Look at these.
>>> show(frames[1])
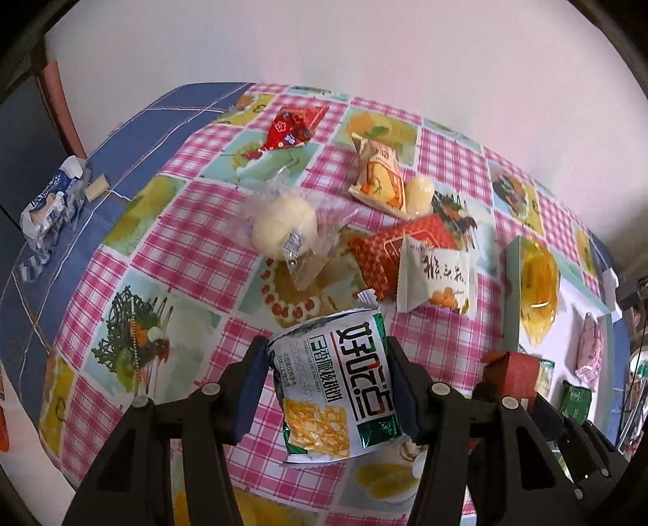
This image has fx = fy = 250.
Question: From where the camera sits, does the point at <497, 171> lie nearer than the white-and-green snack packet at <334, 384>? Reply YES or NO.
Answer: NO.

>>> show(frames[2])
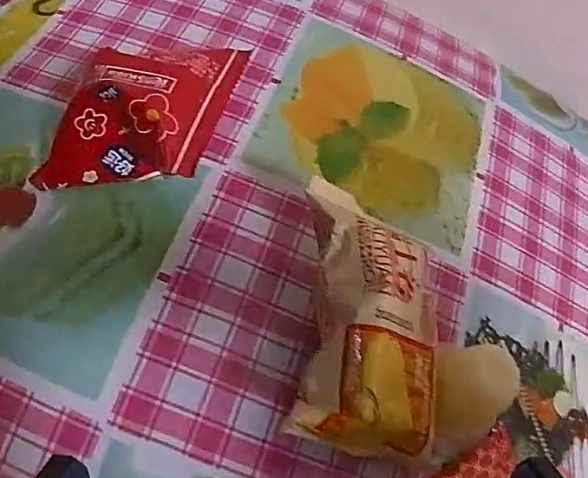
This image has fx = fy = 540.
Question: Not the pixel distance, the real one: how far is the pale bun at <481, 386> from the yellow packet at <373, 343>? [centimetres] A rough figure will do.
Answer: Approx. 5 cm.

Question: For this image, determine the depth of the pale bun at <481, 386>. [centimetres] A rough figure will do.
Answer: Approx. 18 cm.

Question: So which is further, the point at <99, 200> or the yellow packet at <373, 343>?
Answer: The point at <99, 200>.

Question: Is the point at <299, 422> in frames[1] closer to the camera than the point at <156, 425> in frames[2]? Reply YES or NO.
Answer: YES.

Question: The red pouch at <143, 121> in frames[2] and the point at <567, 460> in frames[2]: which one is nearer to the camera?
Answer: The red pouch at <143, 121> in frames[2].

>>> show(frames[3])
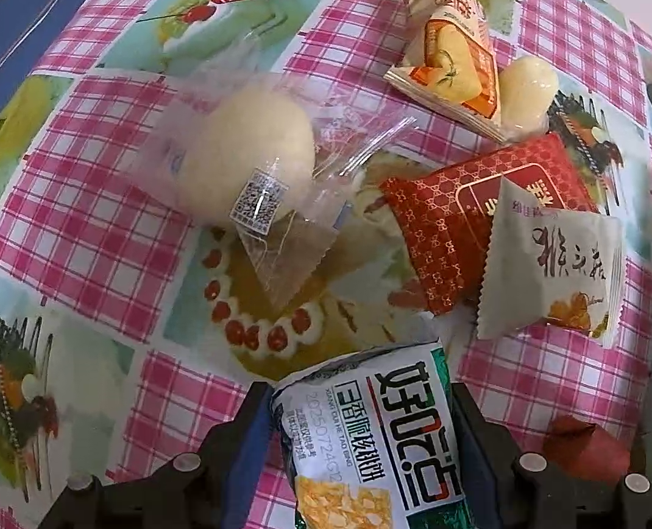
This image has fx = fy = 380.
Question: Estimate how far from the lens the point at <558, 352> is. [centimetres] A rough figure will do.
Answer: Approx. 14 cm.

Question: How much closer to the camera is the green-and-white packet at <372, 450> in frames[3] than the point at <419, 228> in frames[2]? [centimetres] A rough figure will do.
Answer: 16 cm.

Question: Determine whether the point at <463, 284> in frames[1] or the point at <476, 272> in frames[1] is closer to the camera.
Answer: The point at <463, 284> in frames[1].

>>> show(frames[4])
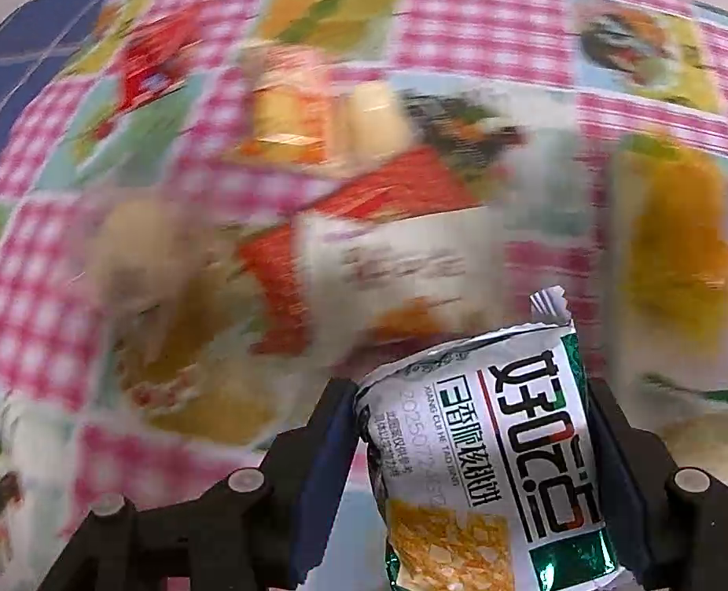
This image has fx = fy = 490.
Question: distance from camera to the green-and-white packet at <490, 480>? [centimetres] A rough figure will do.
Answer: Approx. 9 cm.

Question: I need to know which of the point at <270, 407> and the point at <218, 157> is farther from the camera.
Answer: The point at <218, 157>.

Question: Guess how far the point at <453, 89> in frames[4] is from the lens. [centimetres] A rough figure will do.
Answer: Approx. 27 cm.

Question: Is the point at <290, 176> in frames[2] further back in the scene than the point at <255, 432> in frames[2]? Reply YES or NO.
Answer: YES.

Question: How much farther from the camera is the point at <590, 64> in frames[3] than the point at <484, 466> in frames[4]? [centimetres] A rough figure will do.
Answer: 10 cm.

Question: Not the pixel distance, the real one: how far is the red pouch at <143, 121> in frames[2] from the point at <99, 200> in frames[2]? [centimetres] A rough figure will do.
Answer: Approx. 5 cm.

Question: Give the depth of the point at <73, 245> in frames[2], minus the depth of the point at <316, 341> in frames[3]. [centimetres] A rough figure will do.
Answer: 5 cm.

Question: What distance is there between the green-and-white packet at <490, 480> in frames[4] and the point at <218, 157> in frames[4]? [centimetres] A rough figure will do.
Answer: Approx. 24 cm.

